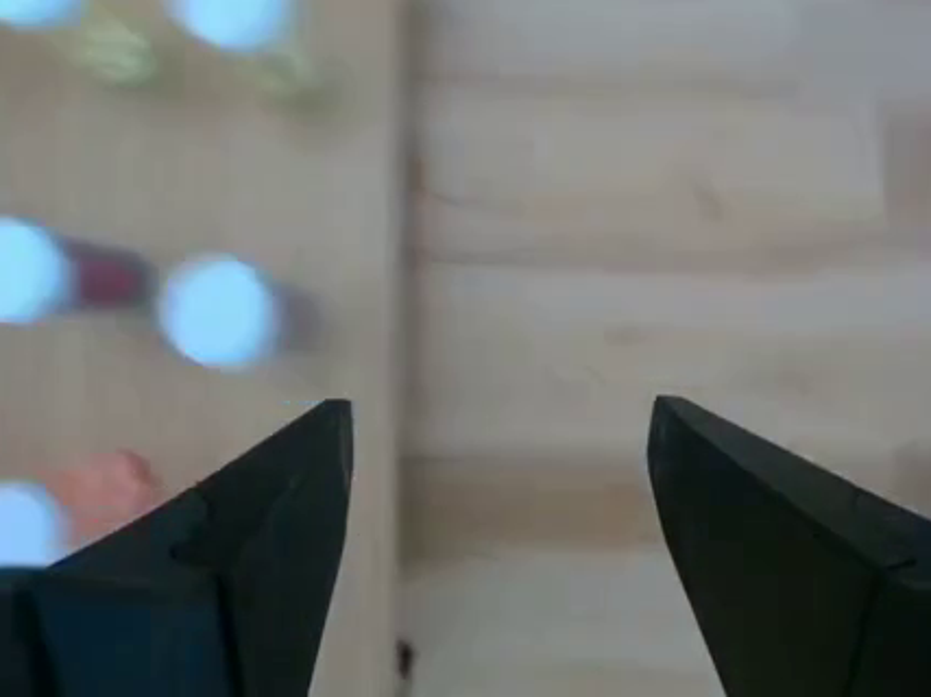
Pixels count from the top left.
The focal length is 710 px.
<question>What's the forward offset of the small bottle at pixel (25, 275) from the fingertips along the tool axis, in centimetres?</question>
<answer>About 7.8 centimetres, forward only.</answer>
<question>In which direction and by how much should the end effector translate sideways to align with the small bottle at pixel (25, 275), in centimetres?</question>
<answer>Should be 11.8 centimetres left.</answer>
